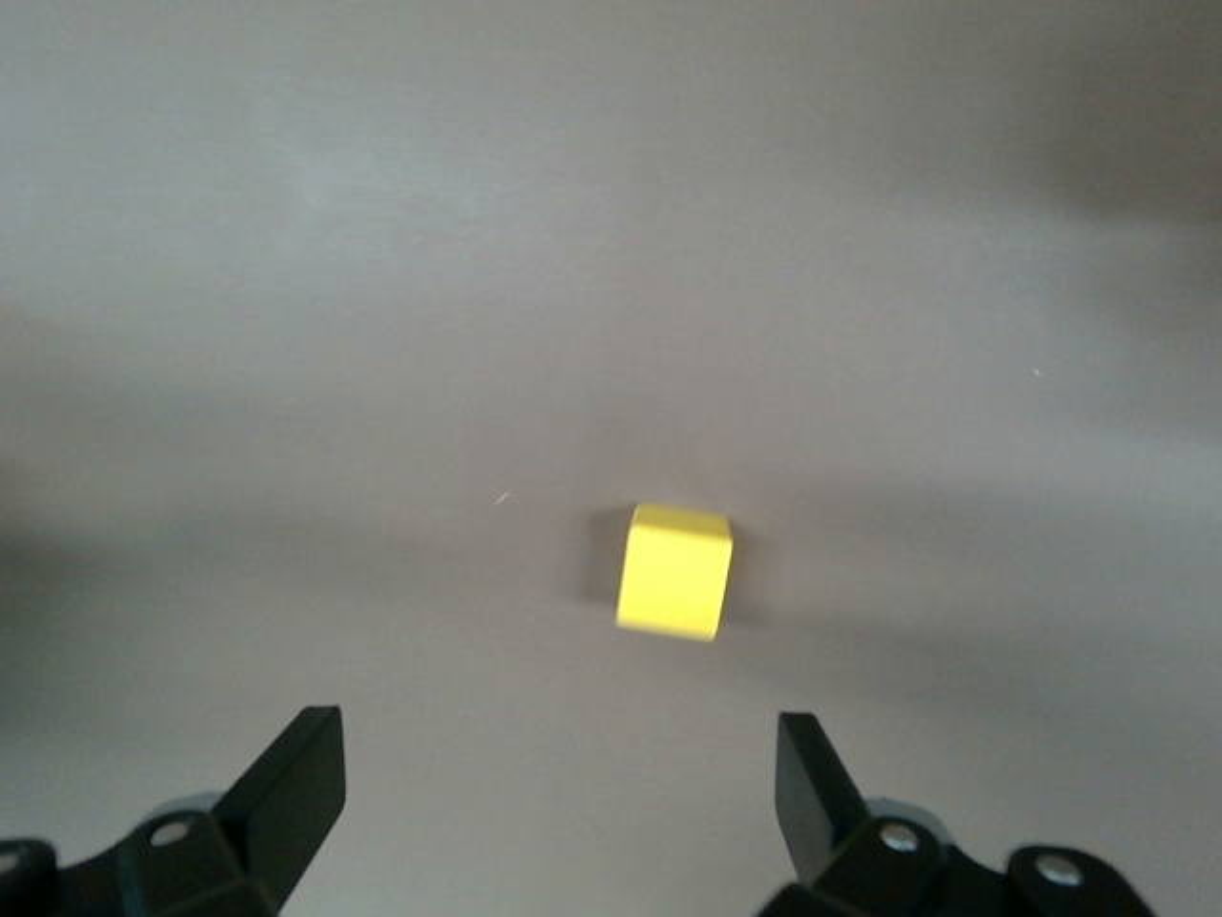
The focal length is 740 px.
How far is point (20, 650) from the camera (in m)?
0.46
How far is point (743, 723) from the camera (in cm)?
41.8
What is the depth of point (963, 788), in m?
0.41
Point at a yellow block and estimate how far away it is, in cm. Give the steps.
Pixel: (676, 558)
Edge pixels: (665, 632), (685, 510)
Apparent span = sqrt((685 - 665)**2 + (632 - 510)**2) = 124 px
Real span ~ 6.4 cm
Depth = focal length * real span / apparent span = 740 * 6.4 / 124 = 38.2 cm
